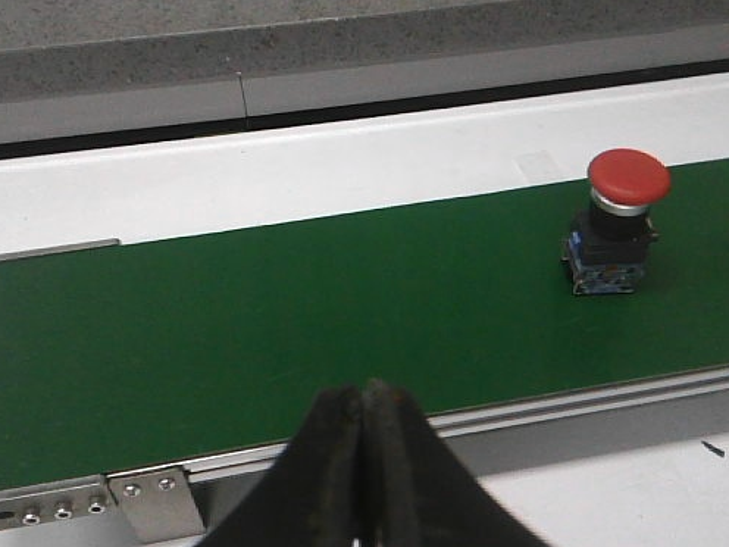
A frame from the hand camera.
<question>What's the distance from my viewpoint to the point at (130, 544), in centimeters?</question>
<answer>37.2 cm.</answer>
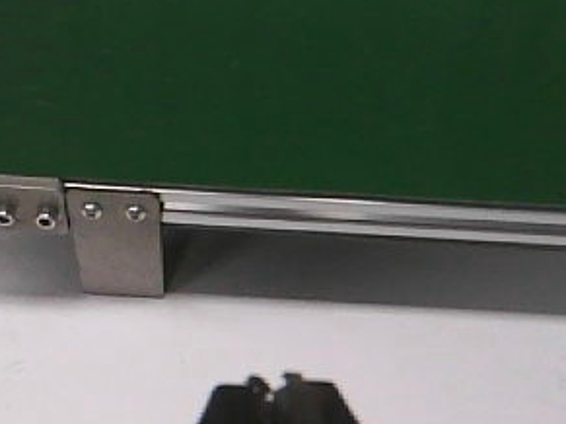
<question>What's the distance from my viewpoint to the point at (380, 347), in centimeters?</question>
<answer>38.4 cm.</answer>
